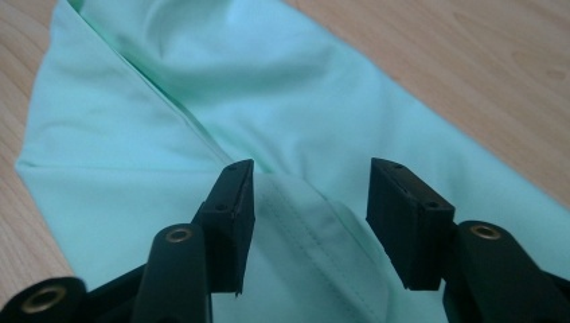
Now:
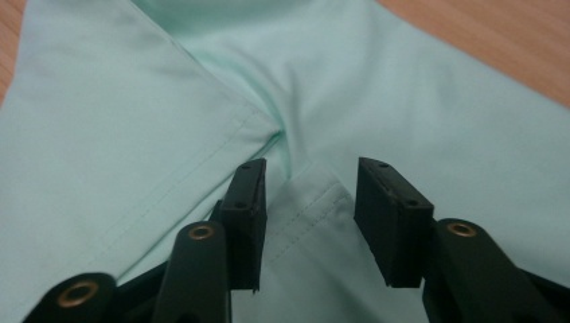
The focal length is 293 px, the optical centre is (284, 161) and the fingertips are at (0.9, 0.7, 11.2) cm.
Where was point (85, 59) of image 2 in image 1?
[95, 130]
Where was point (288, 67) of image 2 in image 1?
[298, 148]
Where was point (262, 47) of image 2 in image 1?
[273, 124]
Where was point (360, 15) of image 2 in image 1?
[374, 90]
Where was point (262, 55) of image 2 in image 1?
[273, 133]
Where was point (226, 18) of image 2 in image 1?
[238, 89]
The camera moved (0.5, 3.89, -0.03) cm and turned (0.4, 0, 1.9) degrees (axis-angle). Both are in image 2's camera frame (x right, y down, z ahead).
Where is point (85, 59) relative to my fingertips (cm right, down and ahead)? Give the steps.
In image 1: (95, 130)
Lens distortion: small
Corrected for the turn = (95, 130) rotated by (-0.4, 0, -1.9) degrees = (94, 138)
Disparity in y = 138 - 59 = 79 px
Pixels from centre = 138 - 161 = -23 px
Depth = (focal length * move down - pixels from centre * move ahead) / disparity = (293 * 3.89 - (-23) * (-0.03)) / 79 = (1139.77 - 0.69) / 79 = 1139.08 / 79 = 14.4 cm
Right of the camera = (x - centre x) * depth / focal length = (85 - 284) * 14.4 / 293 = -9.8 cm
Down from the camera = (y - centre y) * depth / focal length = (59 - 161) * 14.4 / 293 = -5.0 cm
From the fingertips = (right, down, depth) - fingertips = (-9.8, -5.0, 14.4) - (0.9, 0.7, 11.2) = (-10.7, -5.7, 3.2) cm
Between the fingers? no
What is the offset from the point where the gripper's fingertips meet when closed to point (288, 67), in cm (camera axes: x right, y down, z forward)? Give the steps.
In image 1: (298, 148)
Lens distortion: small
Corrected for the turn = (298, 148) rotated by (-0.4, 0, -1.9) degrees = (298, 150)
Disparity in y = 150 - 67 = 83 px
Pixels from centre = 150 - 161 = -11 px
Depth = (focal length * move down - pixels from centre * move ahead) / disparity = (293 * 3.89 - (-11) * (-0.03)) / 83 = (1139.77 - 0.33) / 83 = 1139.44 / 83 = 13.7 cm
Right of the camera = (x - centre x) * depth / focal length = (288 - 284) * 13.7 / 293 = 0.2 cm
Down from the camera = (y - centre y) * depth / focal length = (67 - 161) * 13.7 / 293 = -4.4 cm
From the fingertips = (right, down, depth) - fingertips = (0.2, -4.4, 13.7) - (0.9, 0.7, 11.2) = (-0.7, -5.1, 2.5) cm
Between the fingers? no
